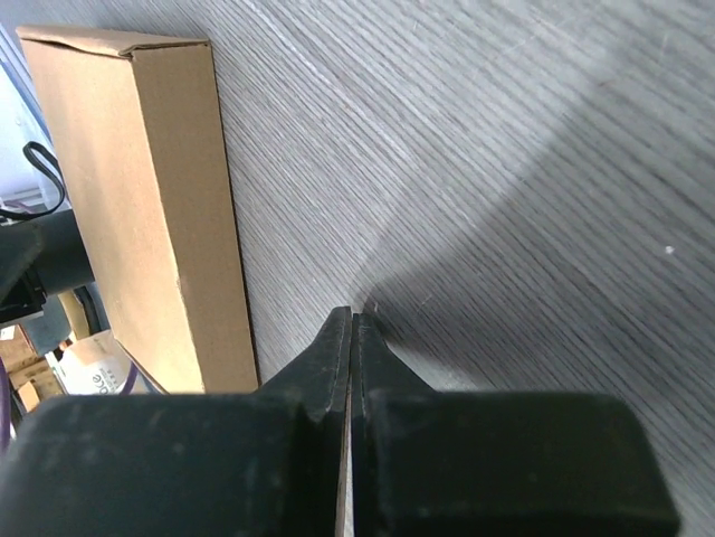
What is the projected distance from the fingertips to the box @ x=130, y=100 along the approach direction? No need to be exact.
roughly 6cm
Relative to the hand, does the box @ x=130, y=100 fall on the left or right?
left
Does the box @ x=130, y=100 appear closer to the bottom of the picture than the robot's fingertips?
no
